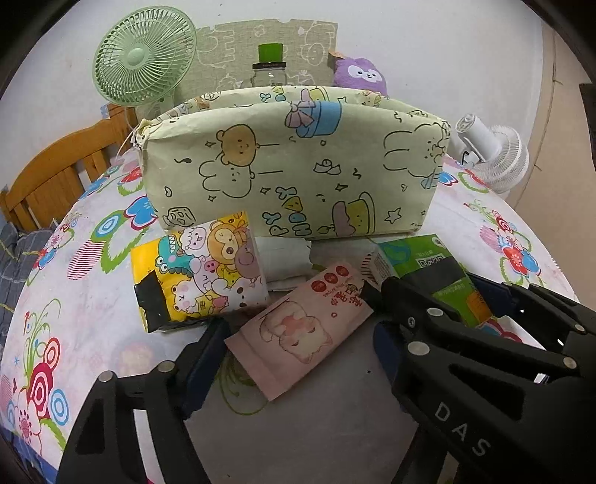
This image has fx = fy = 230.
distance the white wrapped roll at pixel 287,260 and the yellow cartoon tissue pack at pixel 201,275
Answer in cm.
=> 5.2
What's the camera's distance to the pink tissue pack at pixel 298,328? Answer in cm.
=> 11.2
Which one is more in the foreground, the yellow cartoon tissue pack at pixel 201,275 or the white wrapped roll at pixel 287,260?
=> yellow cartoon tissue pack
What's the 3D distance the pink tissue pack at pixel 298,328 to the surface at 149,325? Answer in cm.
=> 7.9
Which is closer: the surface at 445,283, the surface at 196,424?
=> surface at 196,424
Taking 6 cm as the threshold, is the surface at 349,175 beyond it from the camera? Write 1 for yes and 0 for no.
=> 1
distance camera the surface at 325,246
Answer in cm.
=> 16.6
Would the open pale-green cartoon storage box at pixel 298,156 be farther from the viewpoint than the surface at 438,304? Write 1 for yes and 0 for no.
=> 1
